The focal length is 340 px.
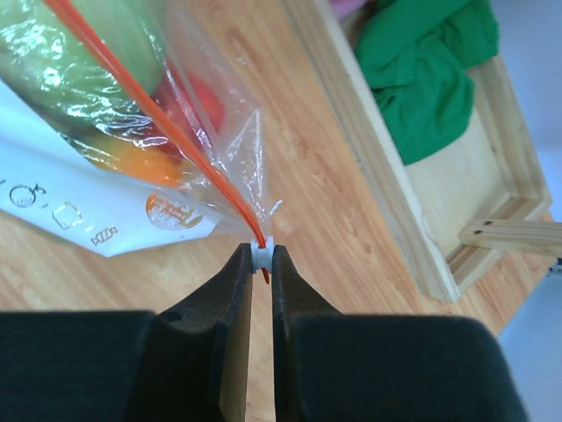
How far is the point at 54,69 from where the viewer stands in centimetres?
12.2

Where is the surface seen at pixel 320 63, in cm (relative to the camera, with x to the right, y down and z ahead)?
(4.6, -15.5, 36.5)

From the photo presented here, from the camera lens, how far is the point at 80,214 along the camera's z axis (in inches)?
5.43

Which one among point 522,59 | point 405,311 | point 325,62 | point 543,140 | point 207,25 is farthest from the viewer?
point 543,140

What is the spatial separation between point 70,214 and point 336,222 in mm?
302

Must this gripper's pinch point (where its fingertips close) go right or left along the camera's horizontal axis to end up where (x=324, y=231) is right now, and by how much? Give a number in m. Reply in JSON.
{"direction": "right", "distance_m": 0.059}

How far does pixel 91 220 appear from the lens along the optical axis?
5.52 inches

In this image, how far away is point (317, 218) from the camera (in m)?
0.388

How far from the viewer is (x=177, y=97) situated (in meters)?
0.161

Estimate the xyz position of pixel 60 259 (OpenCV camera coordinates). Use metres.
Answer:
(-0.184, 0.043, 0.286)

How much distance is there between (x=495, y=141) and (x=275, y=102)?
1.119 feet

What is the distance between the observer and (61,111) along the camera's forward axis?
12.4 centimetres

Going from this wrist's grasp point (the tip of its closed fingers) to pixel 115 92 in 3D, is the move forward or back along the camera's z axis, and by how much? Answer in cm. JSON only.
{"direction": "back", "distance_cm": 1.9}

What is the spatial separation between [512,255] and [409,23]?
396mm

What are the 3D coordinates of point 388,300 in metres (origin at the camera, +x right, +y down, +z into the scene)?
(0.139, 0.116, 0.431)

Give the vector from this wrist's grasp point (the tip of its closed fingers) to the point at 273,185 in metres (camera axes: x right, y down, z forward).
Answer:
(0.001, -0.045, 0.216)

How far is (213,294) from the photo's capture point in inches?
3.52

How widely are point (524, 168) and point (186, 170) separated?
1.687 feet

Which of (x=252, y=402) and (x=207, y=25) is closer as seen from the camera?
(x=207, y=25)

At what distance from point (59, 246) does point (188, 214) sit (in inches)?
8.03

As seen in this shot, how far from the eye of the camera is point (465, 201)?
0.479 m

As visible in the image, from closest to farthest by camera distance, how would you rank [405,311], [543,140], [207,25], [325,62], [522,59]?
[207,25] < [325,62] < [405,311] < [522,59] < [543,140]

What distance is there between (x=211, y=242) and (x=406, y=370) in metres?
0.318

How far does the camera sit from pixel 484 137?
49.3 centimetres

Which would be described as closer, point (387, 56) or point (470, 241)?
point (387, 56)

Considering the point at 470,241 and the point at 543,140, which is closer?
the point at 470,241

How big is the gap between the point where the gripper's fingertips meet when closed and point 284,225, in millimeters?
222
